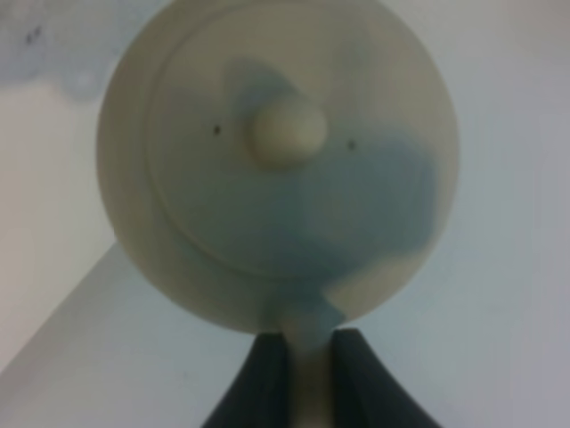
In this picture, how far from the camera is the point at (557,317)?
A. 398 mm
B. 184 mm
A
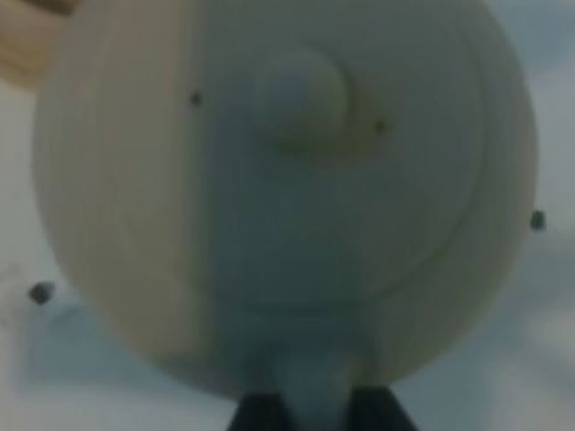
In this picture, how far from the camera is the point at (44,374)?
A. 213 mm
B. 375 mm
A
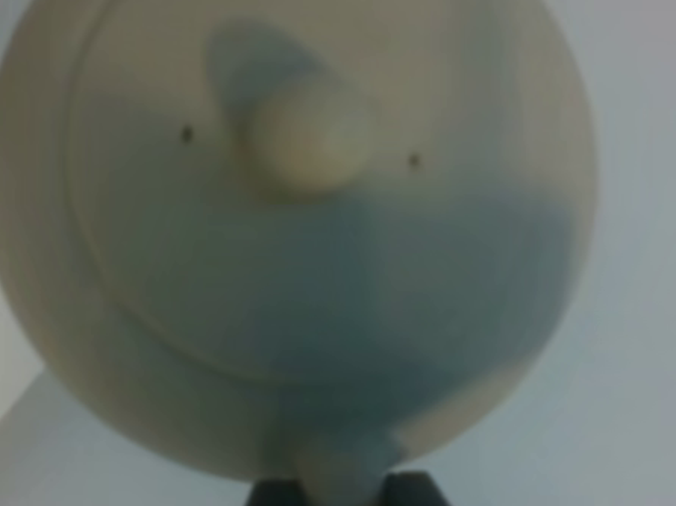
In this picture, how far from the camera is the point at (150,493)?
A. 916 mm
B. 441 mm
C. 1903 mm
B
